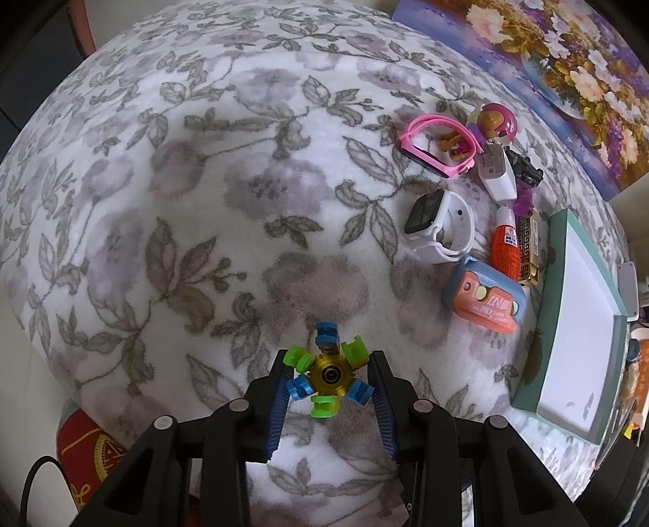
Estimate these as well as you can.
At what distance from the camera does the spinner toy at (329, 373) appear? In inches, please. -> It's roughly 3.9 inches from the lens.
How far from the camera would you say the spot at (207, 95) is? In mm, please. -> I'd say 185 millimeters.
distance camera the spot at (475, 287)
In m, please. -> About 0.149 meters from the camera.
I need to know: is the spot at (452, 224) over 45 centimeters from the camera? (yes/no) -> No.
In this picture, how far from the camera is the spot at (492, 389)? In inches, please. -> Looks like 6.2 inches.
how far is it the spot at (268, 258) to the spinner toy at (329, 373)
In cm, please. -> ~8.5 centimeters
